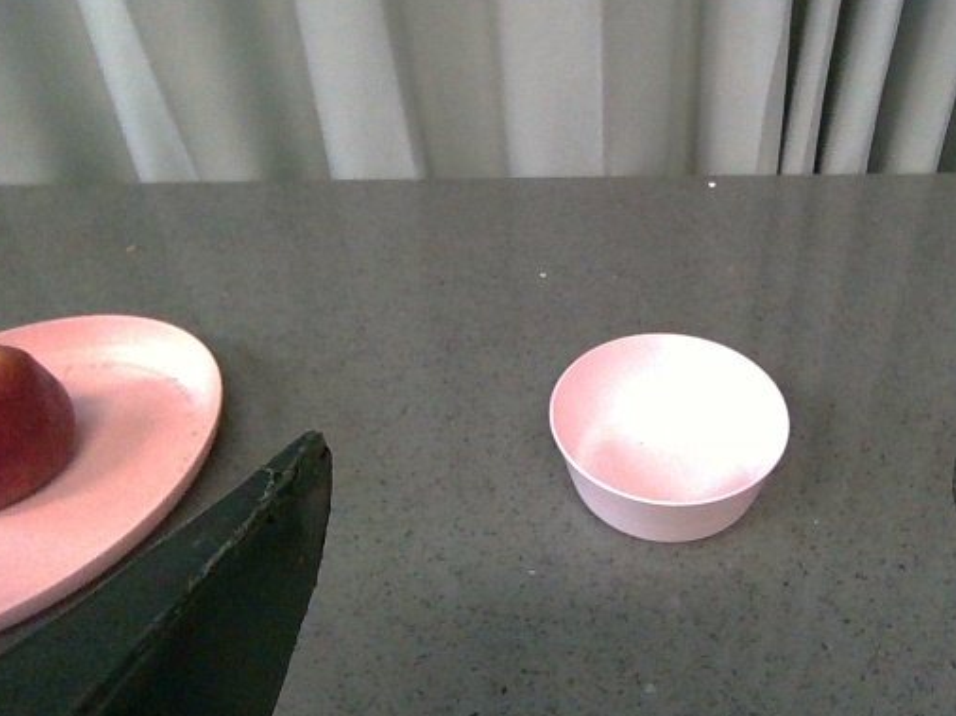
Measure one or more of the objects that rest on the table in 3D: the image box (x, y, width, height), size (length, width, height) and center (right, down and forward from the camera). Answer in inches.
1. pink bowl: [550, 334, 240, 208], [5.1, 4.7, 1.4], [4.1, 1.7, 16.0] in

